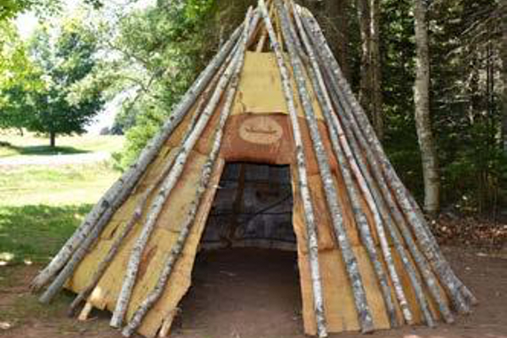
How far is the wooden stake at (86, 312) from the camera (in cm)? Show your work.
Opposite edges: (90, 302), (81, 320)
True size ≈ 21.1 cm
Apparent size = √((90 - 81)² + (320 - 302)²) = 20 px
Focal length ≈ 620 px
Distance = focal length × true size / apparent size = 620 × 21.1 / 20 = 654.1 cm
